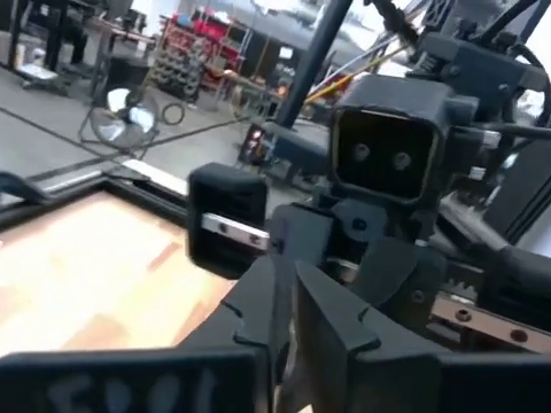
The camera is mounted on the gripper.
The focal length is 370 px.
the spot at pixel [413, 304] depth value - 15 cm
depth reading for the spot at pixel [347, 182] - 18 cm
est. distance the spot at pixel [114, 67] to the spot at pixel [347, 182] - 366 cm
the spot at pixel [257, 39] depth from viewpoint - 482 cm
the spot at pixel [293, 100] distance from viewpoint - 87 cm
